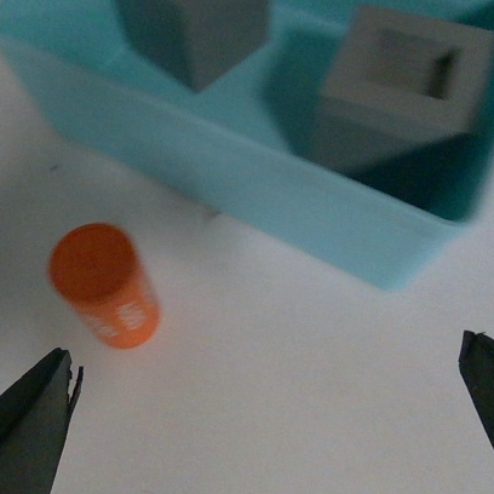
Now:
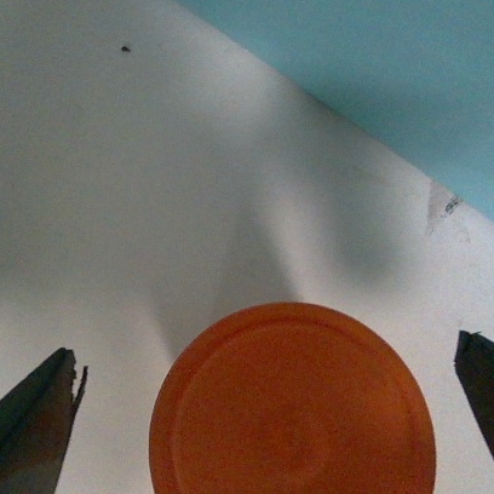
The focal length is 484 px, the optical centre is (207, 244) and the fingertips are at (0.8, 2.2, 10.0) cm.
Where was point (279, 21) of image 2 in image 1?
[121, 134]
